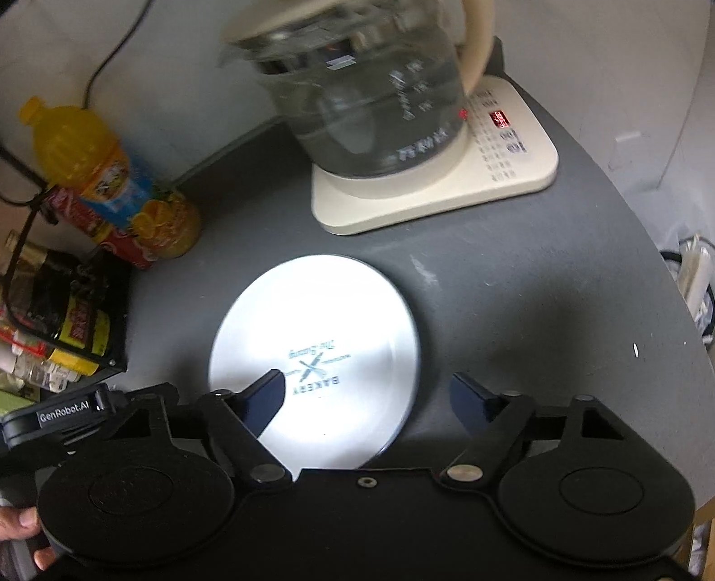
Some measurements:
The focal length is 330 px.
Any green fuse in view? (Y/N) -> N
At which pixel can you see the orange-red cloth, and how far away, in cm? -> no orange-red cloth in this image
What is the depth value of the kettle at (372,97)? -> 18.1cm
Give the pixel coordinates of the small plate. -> (313,354)
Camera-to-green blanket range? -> not in frame
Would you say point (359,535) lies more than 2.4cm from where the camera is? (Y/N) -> Y
